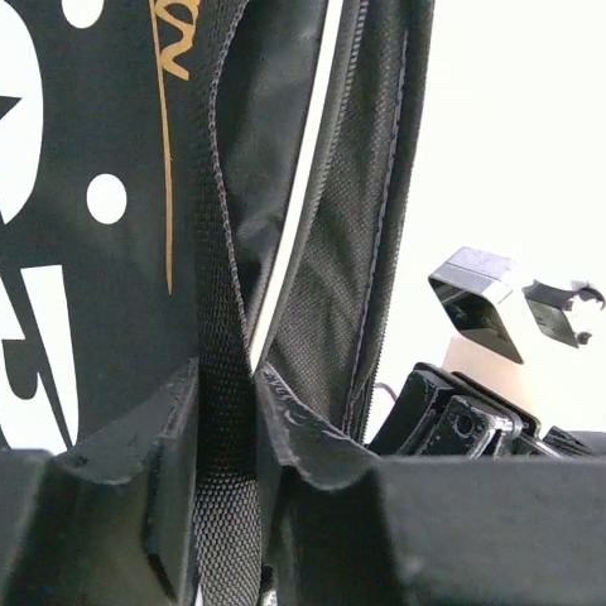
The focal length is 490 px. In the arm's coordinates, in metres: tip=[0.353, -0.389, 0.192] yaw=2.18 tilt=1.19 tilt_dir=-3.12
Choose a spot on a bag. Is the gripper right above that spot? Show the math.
Bag: pixel (143, 226)
Going straight down, the gripper lands at: (141, 363)
Offset right in the image ≈ -0.005 m
Offset up in the image ≈ 0.045 m
Image right, in the arm's axes = (cos(yaw), sin(yaw)) = (cos(2.18), sin(2.18)) = (-0.572, 0.820)
Image up, in the arm's axes = (-sin(yaw), cos(yaw)) = (-0.820, -0.572)
Move = offset right * image right + offset up * image up = -0.005 * (-0.572, 0.820) + 0.045 * (-0.820, -0.572) = (-0.034, -0.030) m
Target = tip + move = (0.353, -0.389) + (-0.034, -0.030) = (0.319, -0.419) m
Length of the move = sqrt((-0.034)^2 + (-0.030)^2) = 0.045 m
Lined up (within 0.02 m)? 0.045 >= 0.02, so no
